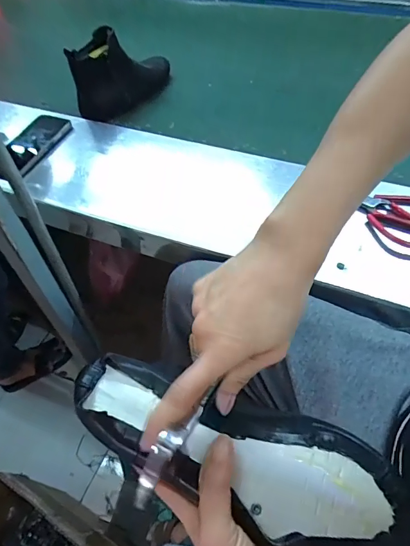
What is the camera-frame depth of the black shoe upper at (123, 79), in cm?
80.5
